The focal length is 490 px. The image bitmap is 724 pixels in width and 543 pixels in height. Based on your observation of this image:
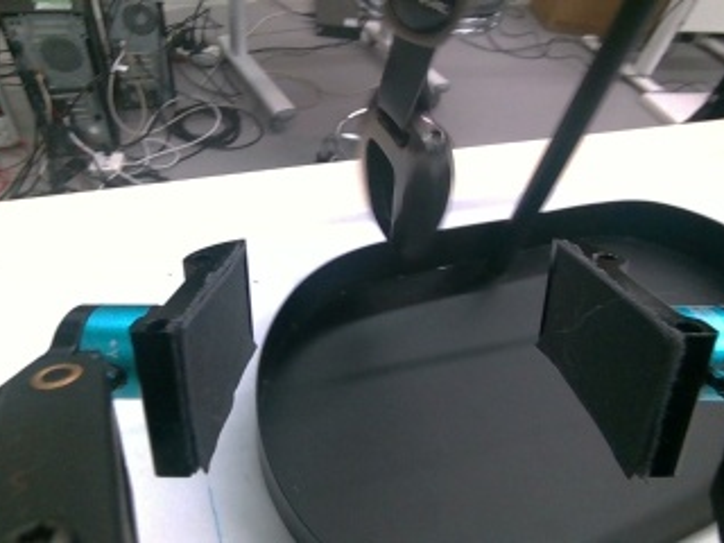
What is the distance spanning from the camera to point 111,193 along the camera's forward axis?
0.285m

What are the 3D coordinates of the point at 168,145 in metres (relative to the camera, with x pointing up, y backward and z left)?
(0.340, -1.319, 0.524)

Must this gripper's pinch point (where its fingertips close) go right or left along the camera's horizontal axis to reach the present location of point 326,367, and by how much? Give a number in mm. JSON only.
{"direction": "left", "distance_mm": 24}

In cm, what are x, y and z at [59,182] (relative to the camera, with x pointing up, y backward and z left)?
(21.1, -114.1, 71.2)

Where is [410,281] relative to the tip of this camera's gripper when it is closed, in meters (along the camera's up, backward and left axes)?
(0.002, -0.145, -0.017)

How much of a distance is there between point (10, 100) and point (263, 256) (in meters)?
1.389

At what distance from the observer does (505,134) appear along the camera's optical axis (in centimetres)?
170.2

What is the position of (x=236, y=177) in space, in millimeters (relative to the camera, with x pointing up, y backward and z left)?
(59, -309, 80)

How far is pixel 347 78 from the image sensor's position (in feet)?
5.705

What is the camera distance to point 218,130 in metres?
1.402

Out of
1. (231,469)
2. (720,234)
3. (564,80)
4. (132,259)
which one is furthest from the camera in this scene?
(564,80)

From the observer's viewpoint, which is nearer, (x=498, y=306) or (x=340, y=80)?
(x=498, y=306)

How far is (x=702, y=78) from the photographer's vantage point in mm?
2303

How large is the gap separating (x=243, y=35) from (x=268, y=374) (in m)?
1.674

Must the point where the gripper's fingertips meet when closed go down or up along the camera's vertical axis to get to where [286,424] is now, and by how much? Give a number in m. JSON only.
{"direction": "down", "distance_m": 0.055}

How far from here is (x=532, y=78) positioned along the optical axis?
2046 millimetres

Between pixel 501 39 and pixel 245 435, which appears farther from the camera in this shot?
pixel 501 39

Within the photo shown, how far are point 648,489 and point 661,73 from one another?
262.3cm

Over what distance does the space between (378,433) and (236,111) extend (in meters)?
1.436

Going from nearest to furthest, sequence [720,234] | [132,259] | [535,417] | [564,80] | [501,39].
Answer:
[535,417], [132,259], [720,234], [564,80], [501,39]

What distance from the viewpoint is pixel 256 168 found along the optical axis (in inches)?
52.02

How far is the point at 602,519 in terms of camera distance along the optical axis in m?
0.195

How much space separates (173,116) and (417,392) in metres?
1.406

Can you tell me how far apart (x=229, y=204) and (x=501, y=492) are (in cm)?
20.8

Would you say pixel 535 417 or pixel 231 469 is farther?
pixel 535 417

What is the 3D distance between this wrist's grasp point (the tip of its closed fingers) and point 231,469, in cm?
11.7

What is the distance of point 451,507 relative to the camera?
0.623ft
